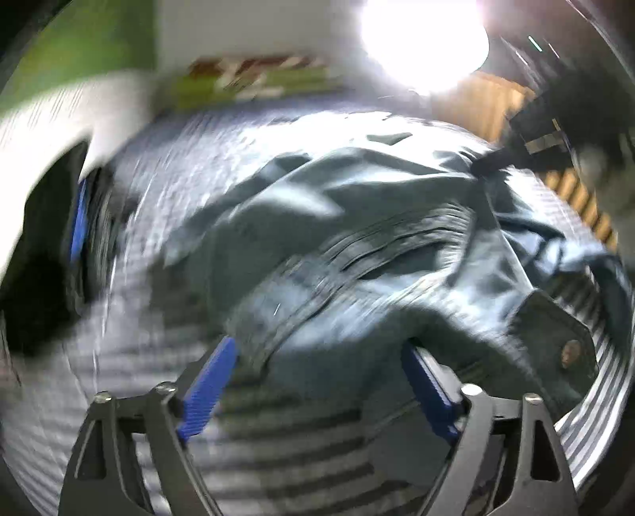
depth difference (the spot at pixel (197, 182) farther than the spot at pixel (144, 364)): 21.2 cm
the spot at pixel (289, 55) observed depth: 95.7 cm
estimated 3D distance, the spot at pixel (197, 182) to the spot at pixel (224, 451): 40.3 cm
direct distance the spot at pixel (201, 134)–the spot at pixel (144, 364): 70.9 cm
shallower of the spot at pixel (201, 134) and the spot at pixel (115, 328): The spot at pixel (115, 328)
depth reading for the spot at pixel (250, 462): 12.3 cm
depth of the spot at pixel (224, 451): 12.6 cm
